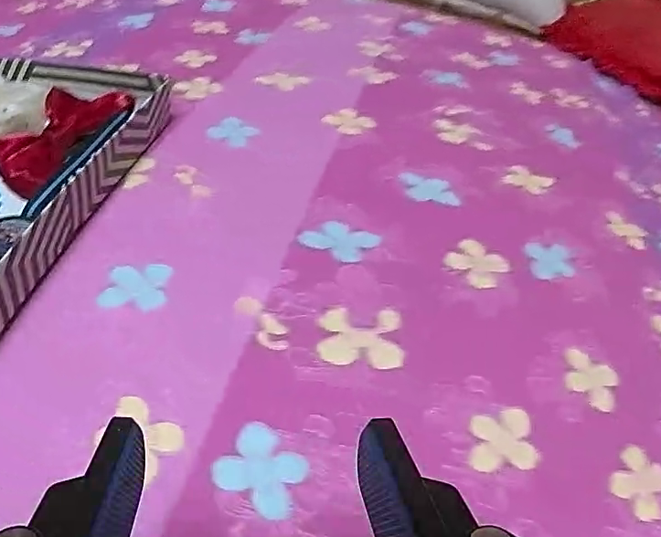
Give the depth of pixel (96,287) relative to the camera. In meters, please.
0.273 m
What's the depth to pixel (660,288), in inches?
13.9 in
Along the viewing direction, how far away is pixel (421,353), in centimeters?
27.7 cm
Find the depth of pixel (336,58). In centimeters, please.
53.0 cm
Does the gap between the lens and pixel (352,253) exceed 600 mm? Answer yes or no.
no
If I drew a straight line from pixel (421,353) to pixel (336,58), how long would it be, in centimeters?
35.6 cm
